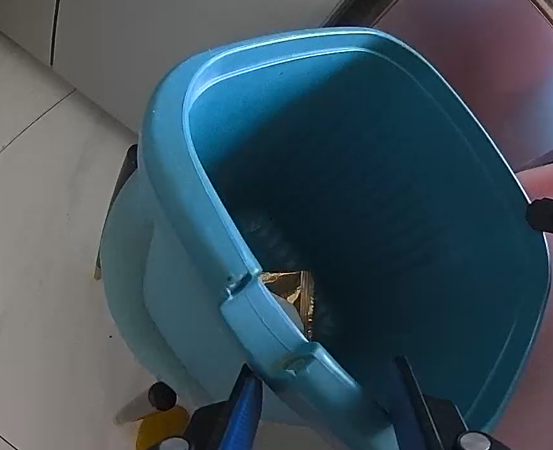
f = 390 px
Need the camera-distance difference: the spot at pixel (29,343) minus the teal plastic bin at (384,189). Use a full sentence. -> Compared with the teal plastic bin at (384,189), the spot at pixel (29,343) is farther from the lens by 0.357m.
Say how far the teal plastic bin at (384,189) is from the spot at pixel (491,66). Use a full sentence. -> The straight-line distance between the teal plastic bin at (384,189) and the spot at pixel (491,66) is 0.395m.
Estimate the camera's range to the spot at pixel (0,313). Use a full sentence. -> The z-distance from the camera to the spot at pixel (0,313) is 0.608m.
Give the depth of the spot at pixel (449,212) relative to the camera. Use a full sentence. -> Looking through the camera, the spot at pixel (449,212) is about 0.233m away.
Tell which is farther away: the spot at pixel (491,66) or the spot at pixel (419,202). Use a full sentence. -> When the spot at pixel (491,66) and the spot at pixel (419,202) are compared by camera distance, the farther is the spot at pixel (491,66).
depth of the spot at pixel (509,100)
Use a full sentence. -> Measured from the camera, the spot at pixel (509,100) is 0.503m away.
